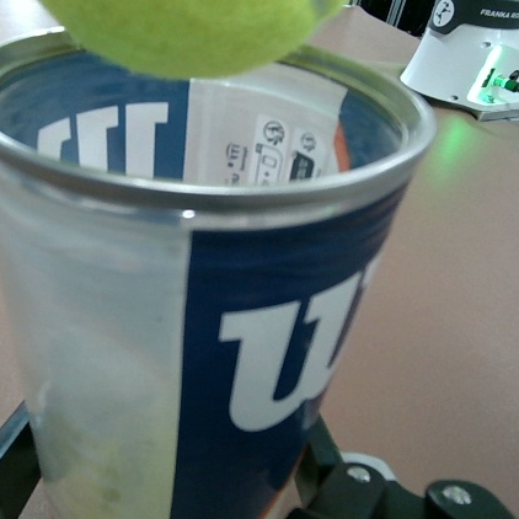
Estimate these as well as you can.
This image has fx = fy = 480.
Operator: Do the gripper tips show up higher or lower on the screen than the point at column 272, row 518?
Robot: Higher.
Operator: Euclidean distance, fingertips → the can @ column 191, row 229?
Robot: ~113 millimeters.
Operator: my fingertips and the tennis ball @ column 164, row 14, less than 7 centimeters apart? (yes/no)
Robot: No.
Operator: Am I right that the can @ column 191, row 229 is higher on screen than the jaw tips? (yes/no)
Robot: Yes.
